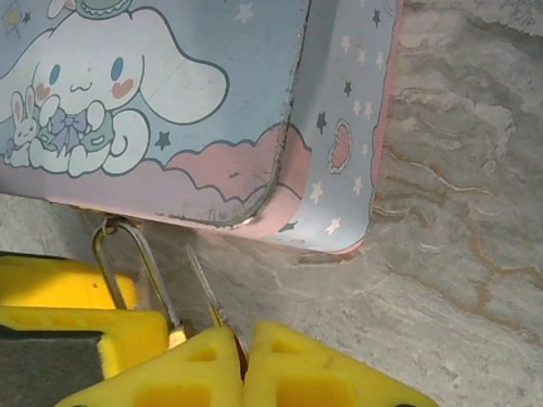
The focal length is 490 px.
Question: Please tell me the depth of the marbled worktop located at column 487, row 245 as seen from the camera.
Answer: 0.159 m

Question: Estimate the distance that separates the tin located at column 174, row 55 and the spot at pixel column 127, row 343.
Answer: 0.091 m

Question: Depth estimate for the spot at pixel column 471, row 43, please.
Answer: 0.174 m

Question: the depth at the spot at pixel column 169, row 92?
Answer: 0.139 m

